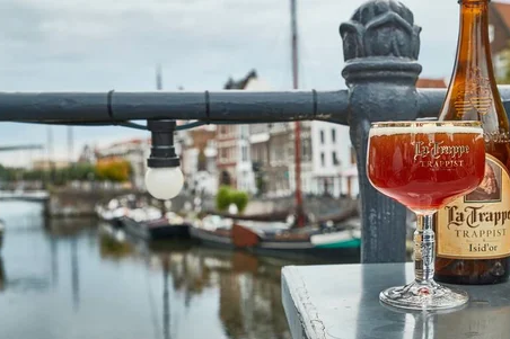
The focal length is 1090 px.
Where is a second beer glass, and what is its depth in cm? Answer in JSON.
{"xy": [425, 190], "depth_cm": 100.4}
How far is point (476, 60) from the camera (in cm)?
103.5
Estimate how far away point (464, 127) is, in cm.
100.4
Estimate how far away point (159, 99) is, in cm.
107.7
